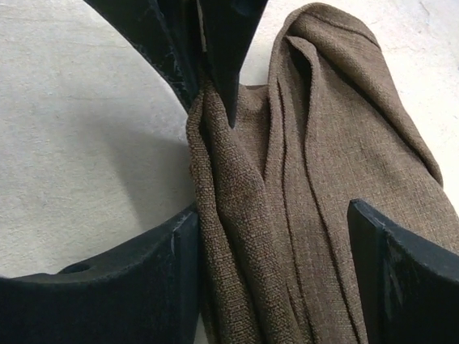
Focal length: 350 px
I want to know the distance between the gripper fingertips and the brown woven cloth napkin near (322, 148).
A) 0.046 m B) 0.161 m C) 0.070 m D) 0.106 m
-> A
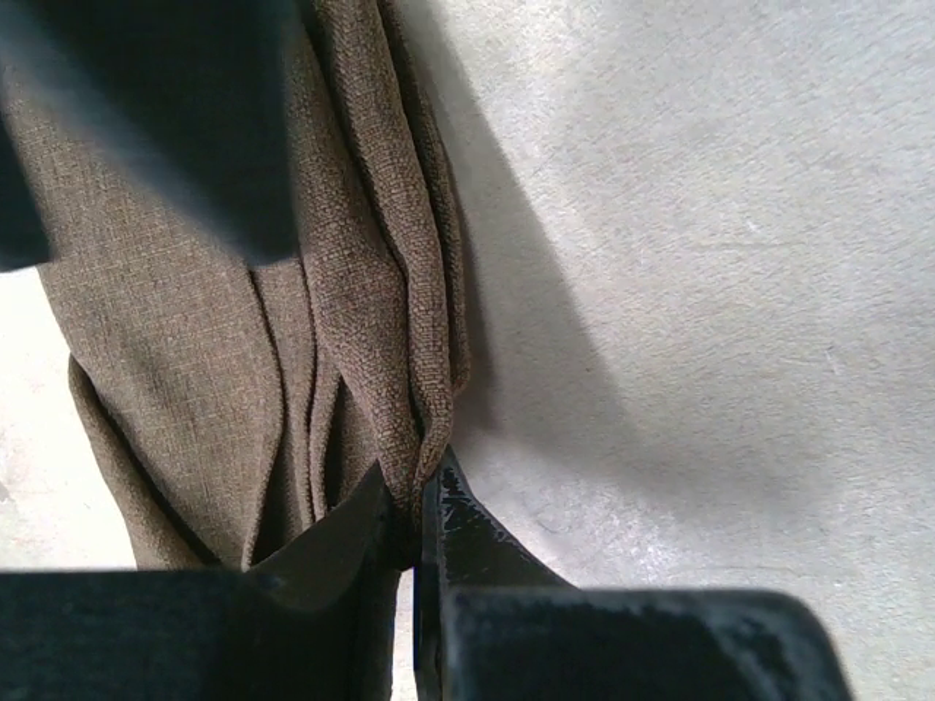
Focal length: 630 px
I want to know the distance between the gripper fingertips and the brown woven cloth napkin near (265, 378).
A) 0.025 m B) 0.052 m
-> B
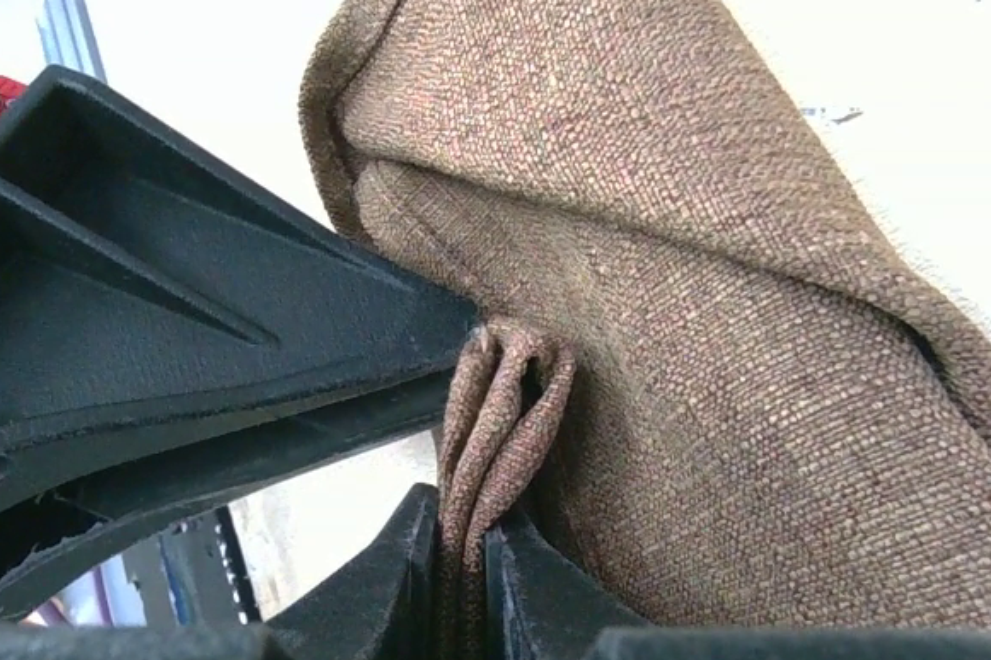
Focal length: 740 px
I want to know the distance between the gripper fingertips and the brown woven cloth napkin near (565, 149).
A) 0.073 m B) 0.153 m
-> A
